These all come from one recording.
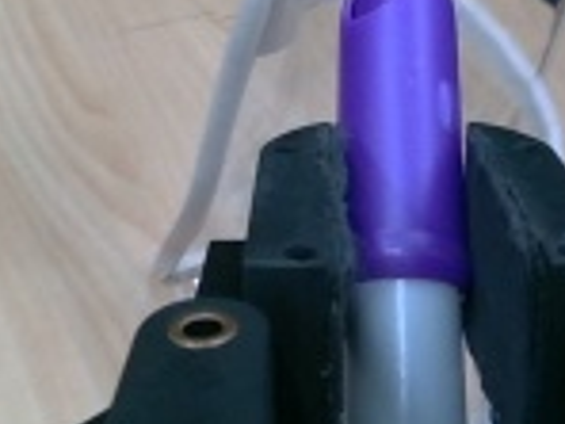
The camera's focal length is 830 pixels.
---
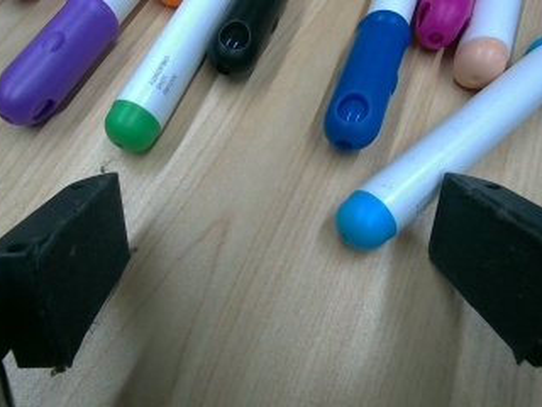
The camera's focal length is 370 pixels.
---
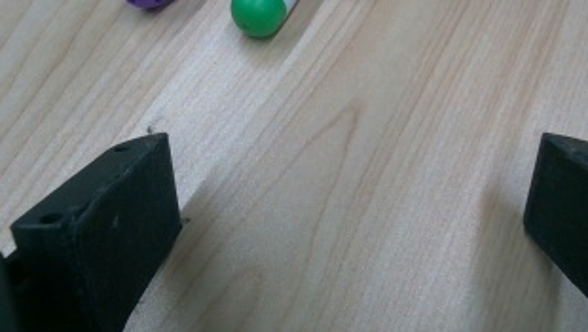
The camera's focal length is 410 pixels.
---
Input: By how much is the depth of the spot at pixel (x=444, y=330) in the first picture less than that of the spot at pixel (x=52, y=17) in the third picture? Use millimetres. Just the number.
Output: 38
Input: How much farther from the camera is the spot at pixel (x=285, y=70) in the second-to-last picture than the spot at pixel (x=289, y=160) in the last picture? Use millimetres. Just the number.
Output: 21
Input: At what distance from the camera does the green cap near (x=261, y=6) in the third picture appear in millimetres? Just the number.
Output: 111
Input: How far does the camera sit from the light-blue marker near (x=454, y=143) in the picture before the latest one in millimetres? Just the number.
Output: 101
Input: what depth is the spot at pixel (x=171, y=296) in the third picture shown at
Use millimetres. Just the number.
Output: 94
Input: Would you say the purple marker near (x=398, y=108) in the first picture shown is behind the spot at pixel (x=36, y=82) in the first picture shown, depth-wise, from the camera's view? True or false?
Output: false
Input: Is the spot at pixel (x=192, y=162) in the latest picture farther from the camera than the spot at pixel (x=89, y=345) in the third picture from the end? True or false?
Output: false
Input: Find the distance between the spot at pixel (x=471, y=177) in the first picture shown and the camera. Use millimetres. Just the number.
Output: 96
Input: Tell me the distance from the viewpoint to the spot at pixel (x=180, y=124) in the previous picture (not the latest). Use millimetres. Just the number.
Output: 115
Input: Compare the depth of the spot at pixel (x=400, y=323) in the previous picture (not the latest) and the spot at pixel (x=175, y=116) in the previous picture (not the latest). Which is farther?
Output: spot at pixel (x=175, y=116) in the previous picture (not the latest)
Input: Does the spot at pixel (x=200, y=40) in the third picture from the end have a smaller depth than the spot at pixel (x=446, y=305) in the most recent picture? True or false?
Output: false
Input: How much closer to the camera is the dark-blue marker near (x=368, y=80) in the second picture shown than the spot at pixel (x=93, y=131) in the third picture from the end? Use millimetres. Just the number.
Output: 348
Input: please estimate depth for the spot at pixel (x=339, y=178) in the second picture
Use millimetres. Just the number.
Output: 110
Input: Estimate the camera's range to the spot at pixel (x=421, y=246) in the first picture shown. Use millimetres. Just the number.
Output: 93
